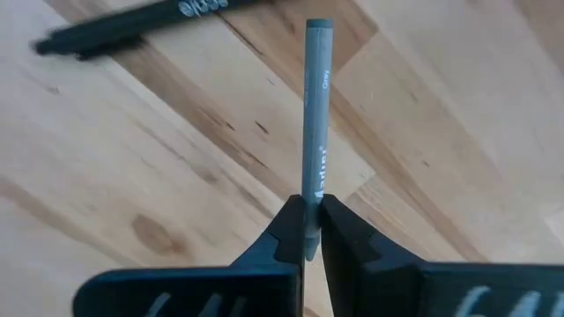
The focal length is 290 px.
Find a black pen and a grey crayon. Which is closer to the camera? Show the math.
Black pen: pixel (151, 20), depth ≈ 11.4 cm
Grey crayon: pixel (315, 114), depth ≈ 9.0 cm
Compare the depths: 9.0 < 11.4
Closer: grey crayon
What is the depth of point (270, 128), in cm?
13.5
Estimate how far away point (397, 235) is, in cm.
15.7
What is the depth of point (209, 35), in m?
0.121
